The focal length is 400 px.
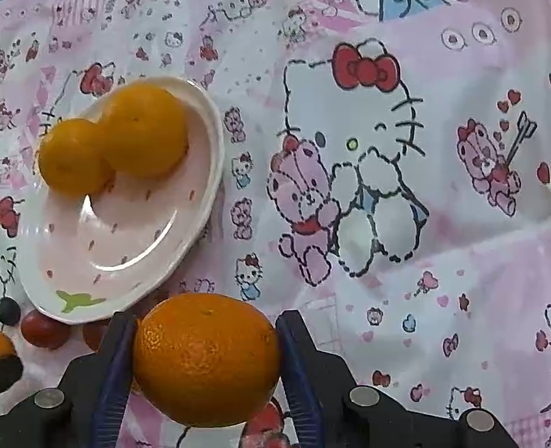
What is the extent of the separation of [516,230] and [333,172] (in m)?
0.103

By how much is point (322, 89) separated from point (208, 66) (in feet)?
0.347

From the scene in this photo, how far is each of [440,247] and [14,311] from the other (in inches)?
12.43

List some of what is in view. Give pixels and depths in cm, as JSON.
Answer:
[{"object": "plate", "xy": [152, 244], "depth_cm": 25.9}, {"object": "Hello Kitty cloth", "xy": [482, 178], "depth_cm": 18.6}]

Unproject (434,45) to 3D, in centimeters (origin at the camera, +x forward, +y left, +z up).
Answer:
(20.7, -9.8, 10.3)

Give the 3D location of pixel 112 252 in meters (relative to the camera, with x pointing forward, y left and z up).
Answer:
(0.271, 0.116, -0.021)

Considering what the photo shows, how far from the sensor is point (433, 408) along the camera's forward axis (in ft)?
0.501

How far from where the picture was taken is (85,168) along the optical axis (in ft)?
0.883

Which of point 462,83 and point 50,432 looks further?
point 462,83

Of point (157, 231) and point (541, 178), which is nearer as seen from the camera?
point (541, 178)

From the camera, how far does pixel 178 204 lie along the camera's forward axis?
0.860 ft

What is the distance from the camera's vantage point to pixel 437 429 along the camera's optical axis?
0.231 ft

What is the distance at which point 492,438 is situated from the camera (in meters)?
0.064

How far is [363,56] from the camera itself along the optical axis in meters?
0.223

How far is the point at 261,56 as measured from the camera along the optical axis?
0.880ft

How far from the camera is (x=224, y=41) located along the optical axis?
291mm

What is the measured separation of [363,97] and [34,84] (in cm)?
37.8

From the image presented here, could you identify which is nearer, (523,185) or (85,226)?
(523,185)
